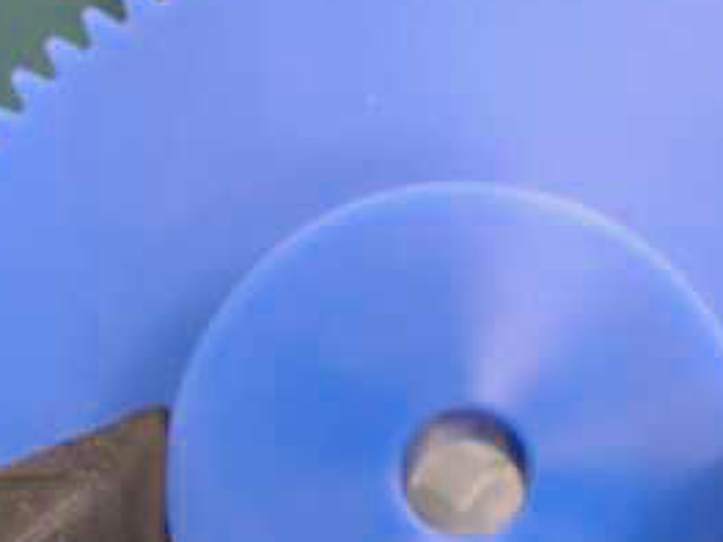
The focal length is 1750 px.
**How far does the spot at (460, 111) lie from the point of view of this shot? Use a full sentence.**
Measured from the camera, the spot at (460, 111) is 17.2 centimeters away.

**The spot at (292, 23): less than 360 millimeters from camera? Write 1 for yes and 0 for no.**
1

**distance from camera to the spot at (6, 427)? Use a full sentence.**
The z-distance from the camera to the spot at (6, 427) is 17.2 centimeters.

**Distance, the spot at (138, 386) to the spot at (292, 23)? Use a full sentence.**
Between the spot at (138, 386) and the spot at (292, 23), the distance is 3.9 centimeters.

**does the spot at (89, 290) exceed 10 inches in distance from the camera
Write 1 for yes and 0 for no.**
0

